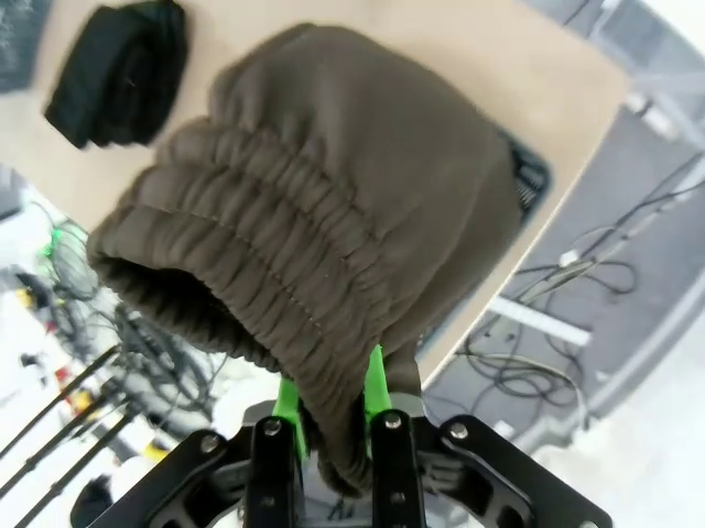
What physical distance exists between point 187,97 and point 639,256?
1.44 metres

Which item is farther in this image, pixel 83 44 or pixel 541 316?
pixel 541 316

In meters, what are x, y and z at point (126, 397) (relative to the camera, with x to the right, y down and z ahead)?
(-0.661, 0.375, 1.008)

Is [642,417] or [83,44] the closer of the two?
[83,44]

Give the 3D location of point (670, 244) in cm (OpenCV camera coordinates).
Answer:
(114.0, -9.1, 111.0)

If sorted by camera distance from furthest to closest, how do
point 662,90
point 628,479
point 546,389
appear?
point 546,389 → point 628,479 → point 662,90

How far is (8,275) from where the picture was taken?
3.169 feet

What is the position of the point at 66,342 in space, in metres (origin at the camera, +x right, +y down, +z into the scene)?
(-0.909, 0.232, 1.039)

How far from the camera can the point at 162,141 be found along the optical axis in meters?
0.52

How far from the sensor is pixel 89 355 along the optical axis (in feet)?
3.42

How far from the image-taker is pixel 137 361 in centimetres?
92.9

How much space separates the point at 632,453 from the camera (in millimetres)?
1044

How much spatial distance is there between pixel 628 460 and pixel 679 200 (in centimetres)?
92.2

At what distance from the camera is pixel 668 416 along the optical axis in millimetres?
997

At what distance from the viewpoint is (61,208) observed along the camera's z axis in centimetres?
65.3

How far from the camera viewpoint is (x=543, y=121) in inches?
14.47

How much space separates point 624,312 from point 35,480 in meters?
2.17

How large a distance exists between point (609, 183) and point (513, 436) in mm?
1160

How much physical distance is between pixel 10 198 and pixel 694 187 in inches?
88.13

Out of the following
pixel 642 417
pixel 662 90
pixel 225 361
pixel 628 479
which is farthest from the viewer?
pixel 642 417

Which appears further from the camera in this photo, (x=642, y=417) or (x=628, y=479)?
(x=642, y=417)

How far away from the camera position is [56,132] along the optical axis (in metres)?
0.58

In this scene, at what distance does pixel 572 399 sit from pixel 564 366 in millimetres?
184
